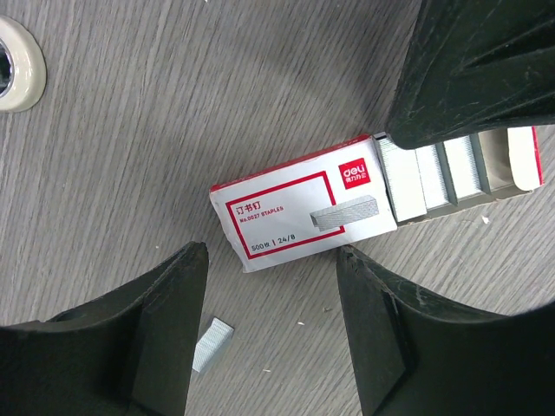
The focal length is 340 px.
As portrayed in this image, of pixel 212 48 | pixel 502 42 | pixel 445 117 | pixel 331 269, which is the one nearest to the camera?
pixel 502 42

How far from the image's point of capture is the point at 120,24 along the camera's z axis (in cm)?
13.2

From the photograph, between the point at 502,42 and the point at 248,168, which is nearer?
the point at 502,42

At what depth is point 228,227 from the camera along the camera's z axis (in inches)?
5.55

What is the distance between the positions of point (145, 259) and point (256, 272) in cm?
5.4

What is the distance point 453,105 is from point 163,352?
0.334ft

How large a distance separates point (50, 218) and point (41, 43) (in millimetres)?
77

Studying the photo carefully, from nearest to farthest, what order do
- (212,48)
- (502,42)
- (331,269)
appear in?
(502,42), (212,48), (331,269)

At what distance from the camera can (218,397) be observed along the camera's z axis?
0.185 m

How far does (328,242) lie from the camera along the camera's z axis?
0.139 metres

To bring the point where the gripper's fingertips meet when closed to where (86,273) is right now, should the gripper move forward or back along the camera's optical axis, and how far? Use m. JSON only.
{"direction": "forward", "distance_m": 0.019}

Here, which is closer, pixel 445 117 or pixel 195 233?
pixel 445 117

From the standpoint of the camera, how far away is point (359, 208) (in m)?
0.133

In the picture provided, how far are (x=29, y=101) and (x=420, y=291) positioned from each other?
0.165m

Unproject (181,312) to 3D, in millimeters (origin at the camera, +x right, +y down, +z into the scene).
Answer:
(-31, 33, 110)

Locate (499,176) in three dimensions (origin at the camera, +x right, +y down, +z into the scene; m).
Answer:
(0.089, -0.013, 0.136)

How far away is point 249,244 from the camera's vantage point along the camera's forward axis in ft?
0.469

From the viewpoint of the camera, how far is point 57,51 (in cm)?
13.8

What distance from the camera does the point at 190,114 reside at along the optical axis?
14.1 cm

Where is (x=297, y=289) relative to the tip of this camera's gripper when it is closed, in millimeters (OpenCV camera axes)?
(13, 19, 11)

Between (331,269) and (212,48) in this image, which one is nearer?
(212,48)

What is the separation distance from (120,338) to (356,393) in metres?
0.148

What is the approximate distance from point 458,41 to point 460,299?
0.399 ft

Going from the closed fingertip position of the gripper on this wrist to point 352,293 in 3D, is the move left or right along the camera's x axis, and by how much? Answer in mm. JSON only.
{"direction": "right", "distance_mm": 30}

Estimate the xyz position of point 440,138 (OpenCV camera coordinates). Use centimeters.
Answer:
(4.9, -2.2, 10.2)

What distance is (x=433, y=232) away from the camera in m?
0.146

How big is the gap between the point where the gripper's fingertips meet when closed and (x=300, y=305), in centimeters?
3.4
